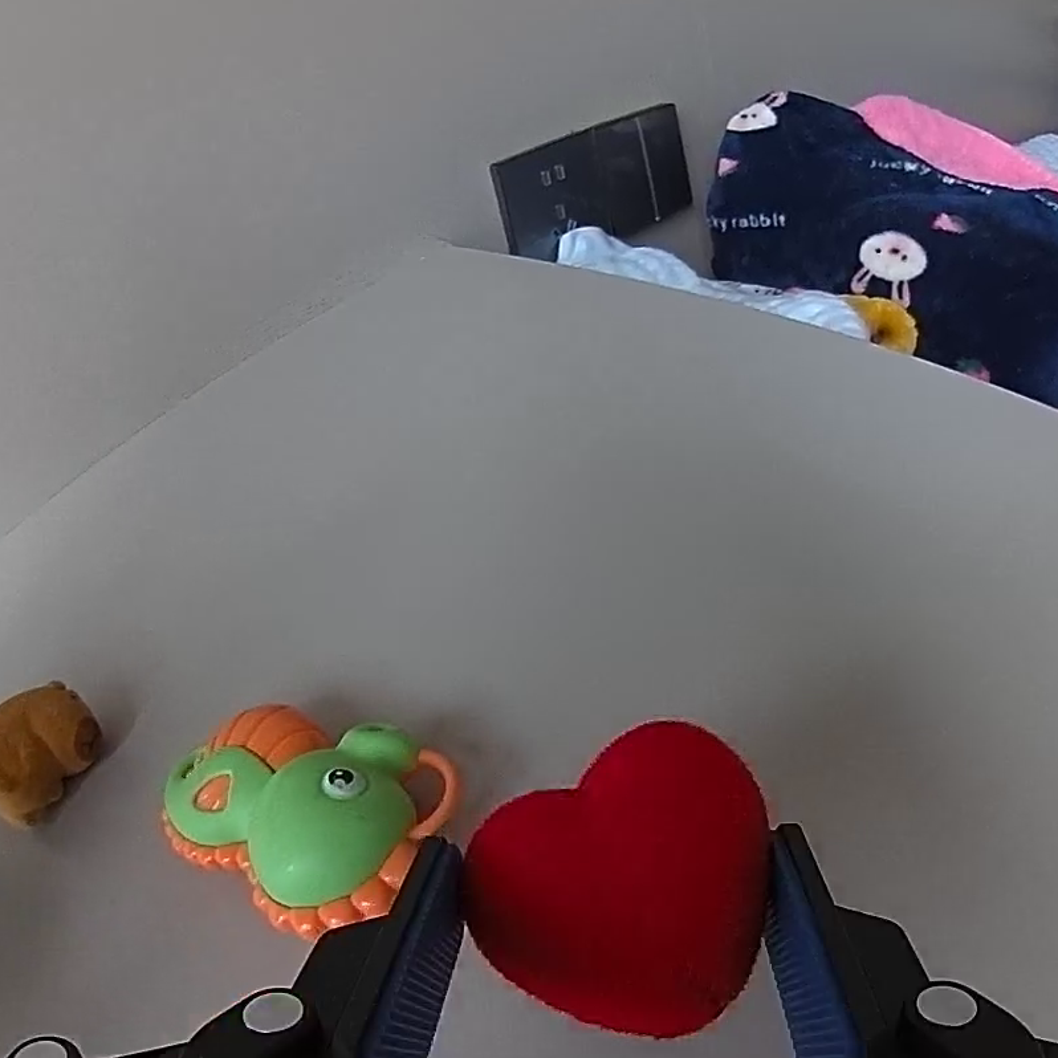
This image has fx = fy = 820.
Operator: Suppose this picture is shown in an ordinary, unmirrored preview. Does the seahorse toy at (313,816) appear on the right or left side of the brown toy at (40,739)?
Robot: right
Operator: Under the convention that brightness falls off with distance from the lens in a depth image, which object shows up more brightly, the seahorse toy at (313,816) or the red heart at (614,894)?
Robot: the red heart
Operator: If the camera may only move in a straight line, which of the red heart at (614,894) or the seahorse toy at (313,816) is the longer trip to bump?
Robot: the seahorse toy
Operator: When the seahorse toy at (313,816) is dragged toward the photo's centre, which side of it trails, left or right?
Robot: left
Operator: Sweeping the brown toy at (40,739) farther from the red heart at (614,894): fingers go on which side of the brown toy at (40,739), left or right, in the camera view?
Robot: right
